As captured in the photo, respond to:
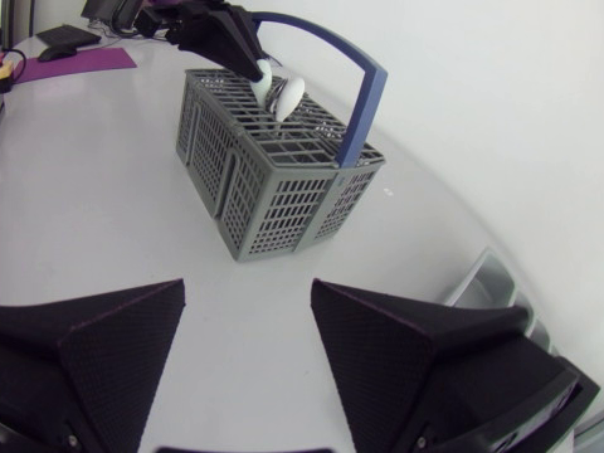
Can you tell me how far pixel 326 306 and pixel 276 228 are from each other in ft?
0.55

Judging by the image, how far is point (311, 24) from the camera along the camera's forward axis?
0.710 ft

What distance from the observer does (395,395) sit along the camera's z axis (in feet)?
0.19

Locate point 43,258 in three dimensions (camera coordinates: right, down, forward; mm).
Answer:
(-233, 34, 181)

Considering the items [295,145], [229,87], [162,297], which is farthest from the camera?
[229,87]

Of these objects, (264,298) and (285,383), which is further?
(264,298)

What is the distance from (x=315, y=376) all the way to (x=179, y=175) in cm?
27.8

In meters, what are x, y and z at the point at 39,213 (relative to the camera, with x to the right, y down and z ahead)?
(-0.272, -0.010, 0.206)

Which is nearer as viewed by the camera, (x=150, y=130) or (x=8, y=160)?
(x=8, y=160)

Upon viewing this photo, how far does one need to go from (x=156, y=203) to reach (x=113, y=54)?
65.6 centimetres

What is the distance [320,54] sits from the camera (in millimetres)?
841

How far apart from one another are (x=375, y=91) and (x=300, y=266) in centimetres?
19.0

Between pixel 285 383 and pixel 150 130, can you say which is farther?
pixel 150 130

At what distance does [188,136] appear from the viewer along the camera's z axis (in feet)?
1.02

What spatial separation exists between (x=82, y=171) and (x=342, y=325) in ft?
1.14

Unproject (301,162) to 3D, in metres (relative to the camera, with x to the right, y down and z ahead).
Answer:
(0.000, -0.051, 0.225)

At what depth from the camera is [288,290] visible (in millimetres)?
279

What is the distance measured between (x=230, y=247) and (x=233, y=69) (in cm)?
17.4

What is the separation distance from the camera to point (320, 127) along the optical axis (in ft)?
0.94

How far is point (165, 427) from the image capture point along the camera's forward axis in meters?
0.15

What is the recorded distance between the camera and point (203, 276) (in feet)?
0.82

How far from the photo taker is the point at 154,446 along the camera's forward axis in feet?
0.44

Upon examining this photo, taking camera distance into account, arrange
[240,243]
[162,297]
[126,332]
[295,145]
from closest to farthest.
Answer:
1. [126,332]
2. [162,297]
3. [295,145]
4. [240,243]
